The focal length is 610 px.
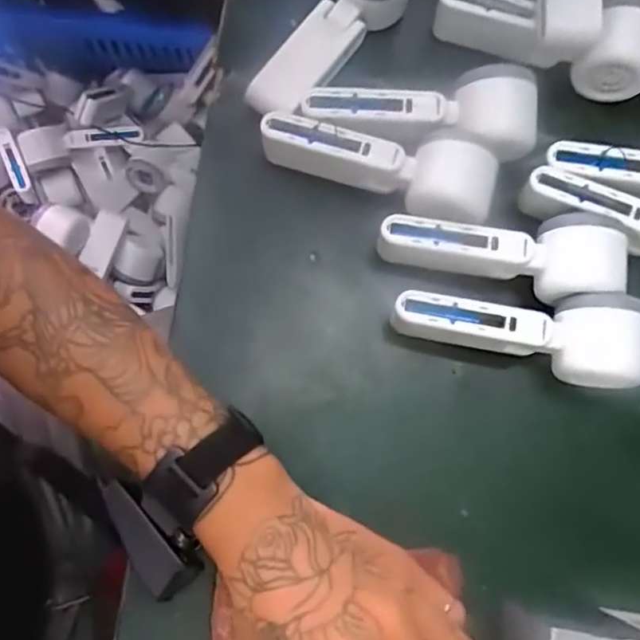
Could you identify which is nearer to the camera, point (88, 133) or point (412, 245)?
point (412, 245)

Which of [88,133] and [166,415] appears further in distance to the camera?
[88,133]

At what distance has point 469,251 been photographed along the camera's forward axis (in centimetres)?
40.8

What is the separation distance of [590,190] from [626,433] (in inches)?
6.71

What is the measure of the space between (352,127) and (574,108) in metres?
0.191

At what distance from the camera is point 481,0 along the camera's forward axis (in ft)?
1.454

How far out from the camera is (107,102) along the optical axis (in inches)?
32.02

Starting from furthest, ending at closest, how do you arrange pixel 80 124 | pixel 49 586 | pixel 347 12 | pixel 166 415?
pixel 80 124, pixel 49 586, pixel 347 12, pixel 166 415

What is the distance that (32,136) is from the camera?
79.5 cm

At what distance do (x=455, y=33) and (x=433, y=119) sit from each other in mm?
92

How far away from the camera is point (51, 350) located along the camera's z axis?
334 millimetres

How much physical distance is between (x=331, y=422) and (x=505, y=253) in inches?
6.38

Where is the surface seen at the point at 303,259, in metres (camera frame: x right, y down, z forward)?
(-0.012, -0.044, 0.439)

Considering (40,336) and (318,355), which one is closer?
(40,336)

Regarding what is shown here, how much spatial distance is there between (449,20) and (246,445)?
1.131 ft

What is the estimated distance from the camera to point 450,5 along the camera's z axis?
0.444m

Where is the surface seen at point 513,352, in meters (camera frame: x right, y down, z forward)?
(0.134, 0.022, 0.425)

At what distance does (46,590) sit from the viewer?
0.495 metres

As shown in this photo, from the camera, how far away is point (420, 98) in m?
0.422

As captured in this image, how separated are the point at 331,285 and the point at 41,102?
60.0 centimetres

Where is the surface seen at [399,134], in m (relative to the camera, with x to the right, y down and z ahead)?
(0.055, -0.129, 0.420)

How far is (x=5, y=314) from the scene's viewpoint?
331 mm

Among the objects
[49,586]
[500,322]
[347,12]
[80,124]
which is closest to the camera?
[500,322]
